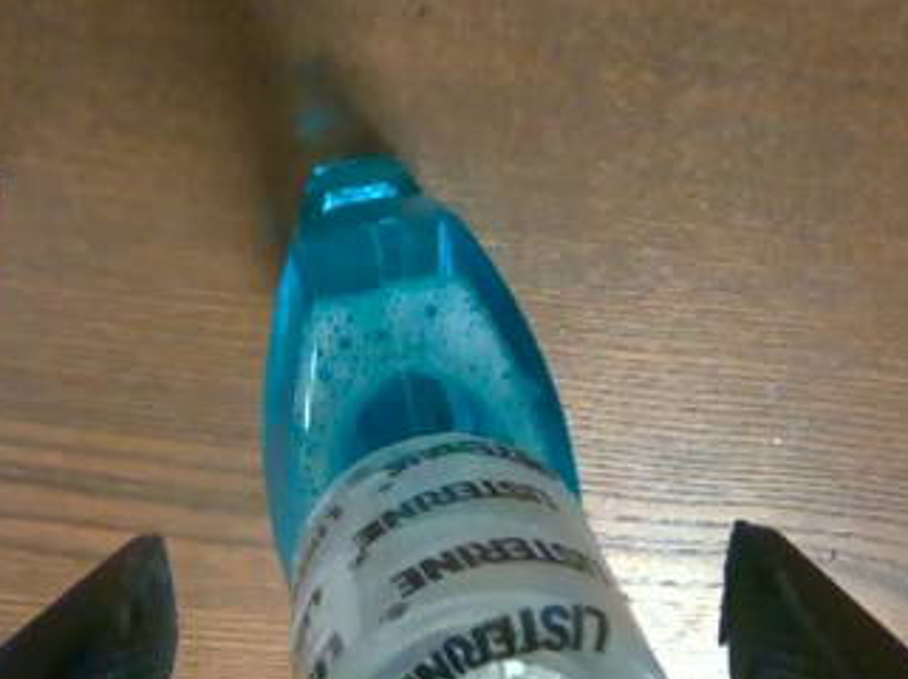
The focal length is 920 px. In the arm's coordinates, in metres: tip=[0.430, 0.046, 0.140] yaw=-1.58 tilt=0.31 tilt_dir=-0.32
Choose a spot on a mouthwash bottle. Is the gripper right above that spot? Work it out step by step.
Mouthwash bottle: at (470, 654)
Where the gripper would land: (365, 308)
Error right in the image ≈ 0.001 m
Error up in the image ≈ 0.009 m (measured in the arm's xy plane; from this camera angle, the point appears below the landing spot)
Image right, in the arm's axes = (cos(yaw), sin(yaw)) = (cos(-1.58), sin(-1.58)) = (-0.009, -1.000)
Image up, in the arm's axes = (-sin(yaw), cos(yaw)) = (1.000, -0.009)
Move = error right · image right + error up · image up = 0.001 · (-0.009, -1.000) + 0.009 · (1.000, -0.009) = (0.009, -0.001) m
Target = tip + move = (0.430, 0.046) + (0.009, -0.001) = (0.439, 0.045) m
Distance to move = √(0.009² + (-0.001)²) = 0.009 m
Lined up (within 0.02 m)? 0.009 < 0.02, so yes
